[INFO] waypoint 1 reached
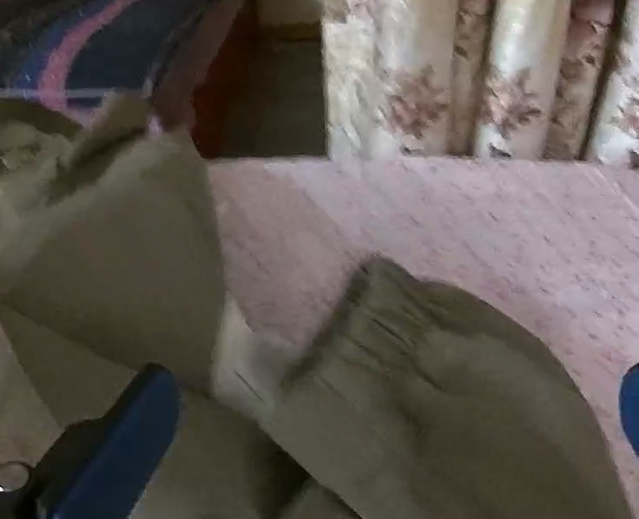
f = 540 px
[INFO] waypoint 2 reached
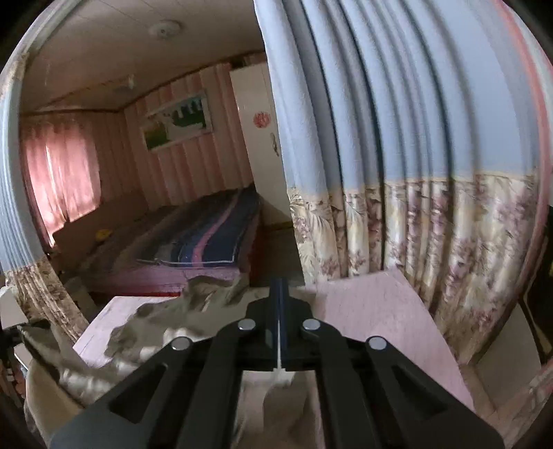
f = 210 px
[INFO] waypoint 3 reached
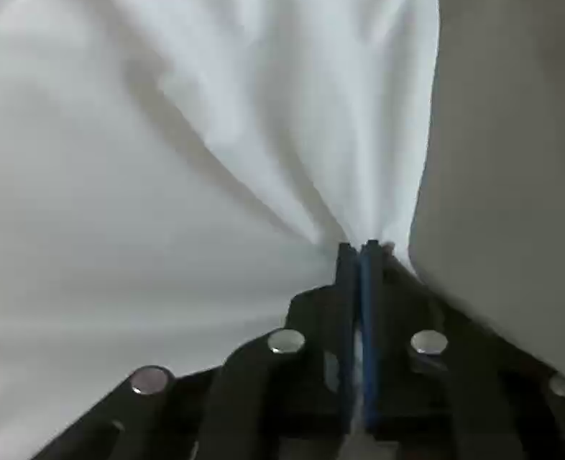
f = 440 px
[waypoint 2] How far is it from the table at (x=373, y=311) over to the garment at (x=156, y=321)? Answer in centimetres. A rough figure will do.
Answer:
Approximately 52 centimeters.
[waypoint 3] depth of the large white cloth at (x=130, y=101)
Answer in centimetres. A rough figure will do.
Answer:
The large white cloth at (x=130, y=101) sits about 16 centimeters away.
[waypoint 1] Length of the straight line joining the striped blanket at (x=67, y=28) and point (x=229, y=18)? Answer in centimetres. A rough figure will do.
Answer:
Estimated: 63 centimeters.
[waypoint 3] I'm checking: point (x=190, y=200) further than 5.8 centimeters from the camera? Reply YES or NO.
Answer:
YES
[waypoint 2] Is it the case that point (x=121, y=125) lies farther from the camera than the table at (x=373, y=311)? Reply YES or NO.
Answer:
YES
